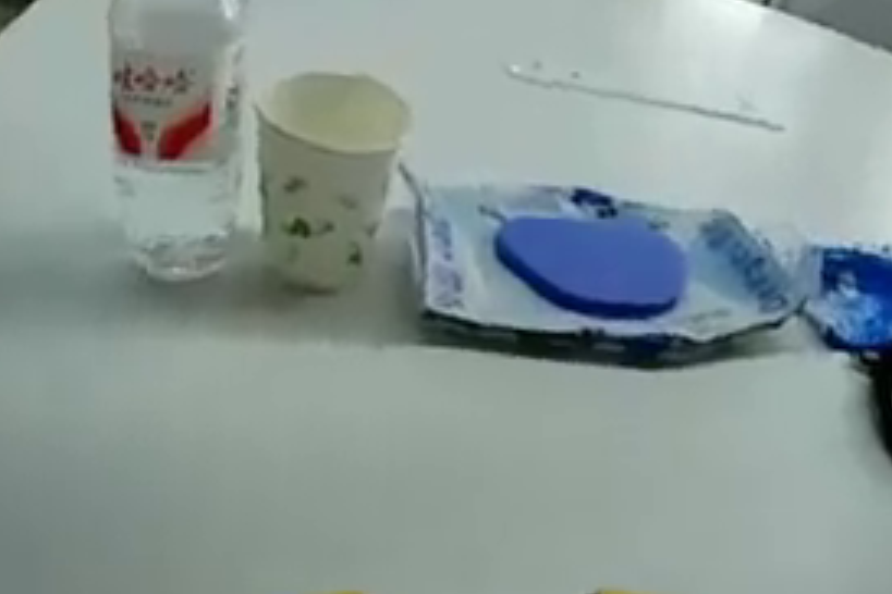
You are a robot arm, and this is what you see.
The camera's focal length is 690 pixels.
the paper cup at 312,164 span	3.8 inches.
